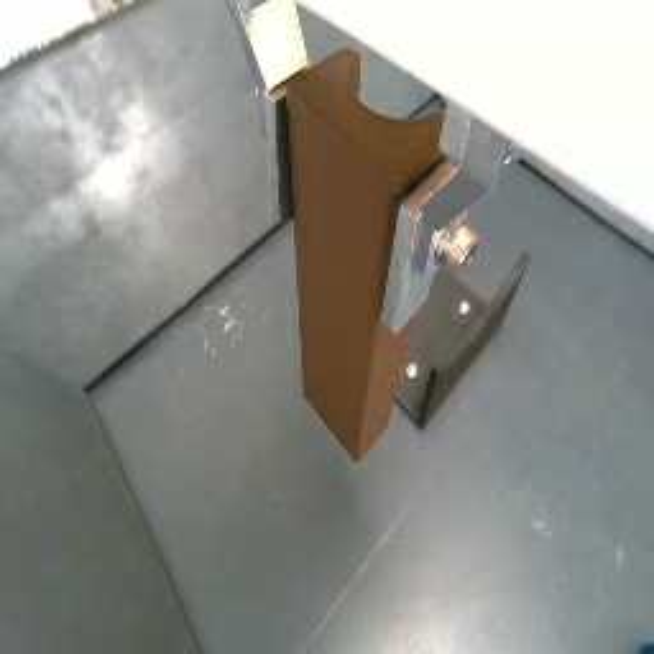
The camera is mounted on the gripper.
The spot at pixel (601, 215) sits 0.432 m from the camera.
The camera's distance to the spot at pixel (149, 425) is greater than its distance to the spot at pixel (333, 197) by 0.221 m.
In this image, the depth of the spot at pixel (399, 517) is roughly 0.311 m.
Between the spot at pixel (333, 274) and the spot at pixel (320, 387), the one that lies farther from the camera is the spot at pixel (320, 387).
